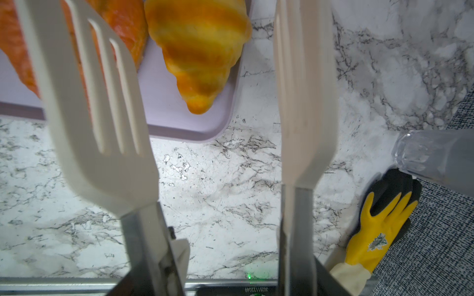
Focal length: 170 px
Estimate depth: the croissant located at x=203, y=51. In cm, please. Round it.
Answer: about 13 centimeters
How much up-down offset separates the croissant located at x=203, y=51 from the TCP's approach line in the tool frame, in cm? Round it.
Answer: 9 centimeters up
can u tell if the yellow glove located at x=372, y=230 is left or right of gripper
Answer: right
how far ahead of the gripper tips is the yellow glove located at x=372, y=230 along its axis
In cm, please. Round it.
Answer: about 12 centimeters
